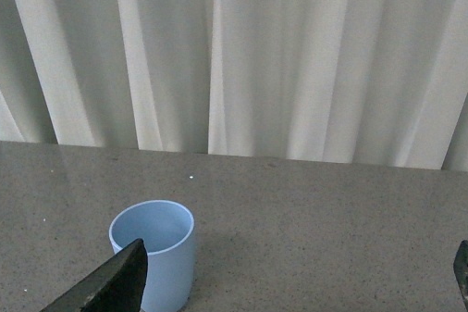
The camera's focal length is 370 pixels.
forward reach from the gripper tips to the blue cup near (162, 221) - 0.241 metres
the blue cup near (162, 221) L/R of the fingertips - Left
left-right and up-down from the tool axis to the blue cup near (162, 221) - 0.117 metres left, 0.171 metres down
